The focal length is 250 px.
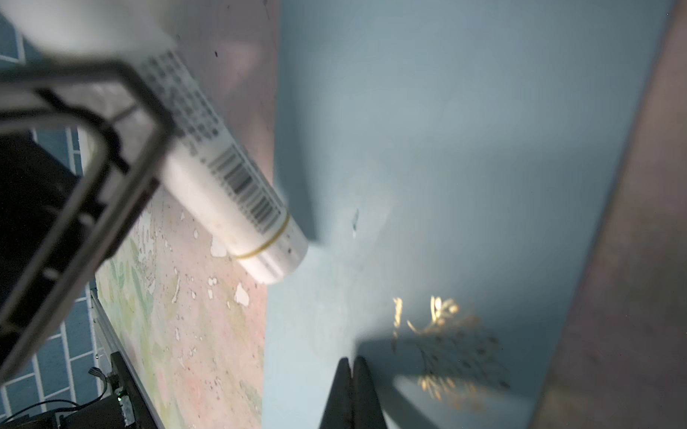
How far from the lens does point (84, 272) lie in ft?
0.218

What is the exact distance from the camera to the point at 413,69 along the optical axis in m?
0.068

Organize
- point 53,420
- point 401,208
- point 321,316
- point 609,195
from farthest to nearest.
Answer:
point 53,420, point 321,316, point 401,208, point 609,195

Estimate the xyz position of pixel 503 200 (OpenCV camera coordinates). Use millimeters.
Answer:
(39, -3, 60)

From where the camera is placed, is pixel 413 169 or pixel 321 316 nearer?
pixel 413 169

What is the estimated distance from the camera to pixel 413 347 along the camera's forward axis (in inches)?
3.15

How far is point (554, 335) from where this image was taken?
5.8 centimetres

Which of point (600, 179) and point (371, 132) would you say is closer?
point (600, 179)

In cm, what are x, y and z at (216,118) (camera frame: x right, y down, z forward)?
(-3.5, -2.4, 7.1)

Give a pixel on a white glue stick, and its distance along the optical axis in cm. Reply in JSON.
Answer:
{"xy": [233, 186], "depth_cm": 7.4}

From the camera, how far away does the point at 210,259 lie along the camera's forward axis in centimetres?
17.1

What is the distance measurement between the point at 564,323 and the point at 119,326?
543mm

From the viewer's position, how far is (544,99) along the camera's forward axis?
54mm

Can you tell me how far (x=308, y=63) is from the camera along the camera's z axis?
0.313 feet

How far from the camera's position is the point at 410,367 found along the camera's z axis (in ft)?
0.267

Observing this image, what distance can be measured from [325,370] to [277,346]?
0.035m

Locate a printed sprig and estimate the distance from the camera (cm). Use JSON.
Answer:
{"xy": [446, 341], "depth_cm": 7.3}

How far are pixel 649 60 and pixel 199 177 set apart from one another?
0.099 meters

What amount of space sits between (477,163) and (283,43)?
3.53 inches
